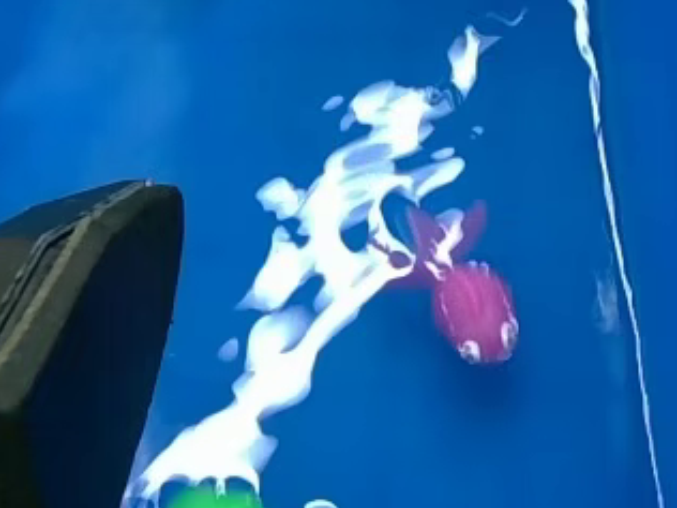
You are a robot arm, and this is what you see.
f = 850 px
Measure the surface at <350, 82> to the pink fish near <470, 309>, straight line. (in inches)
2.8 in
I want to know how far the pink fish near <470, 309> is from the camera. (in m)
0.173 m
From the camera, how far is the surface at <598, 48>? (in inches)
8.2 in
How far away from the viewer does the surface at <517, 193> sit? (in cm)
19.5 cm
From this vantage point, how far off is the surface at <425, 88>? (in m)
0.209 m
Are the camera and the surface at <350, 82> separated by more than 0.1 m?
yes
